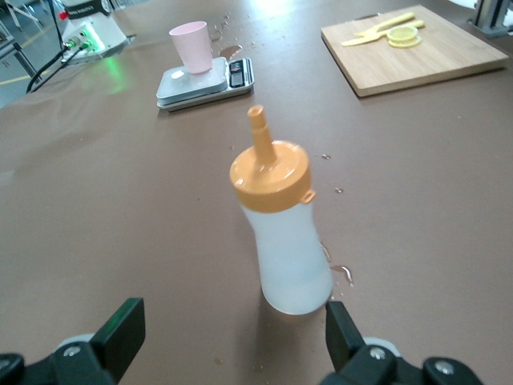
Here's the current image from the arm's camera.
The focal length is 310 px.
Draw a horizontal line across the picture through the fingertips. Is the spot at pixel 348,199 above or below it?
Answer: Above.
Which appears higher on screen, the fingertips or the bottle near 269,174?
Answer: The bottle near 269,174.
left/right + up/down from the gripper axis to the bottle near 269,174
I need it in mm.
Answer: 18 millimetres right, 68 millimetres up.
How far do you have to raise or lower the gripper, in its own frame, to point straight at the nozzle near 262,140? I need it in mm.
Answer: 88 millimetres up.
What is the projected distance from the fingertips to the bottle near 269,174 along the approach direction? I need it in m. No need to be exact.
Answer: Approx. 0.04 metres.
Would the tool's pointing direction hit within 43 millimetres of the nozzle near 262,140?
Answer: No.
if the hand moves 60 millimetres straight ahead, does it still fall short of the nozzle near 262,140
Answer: No.
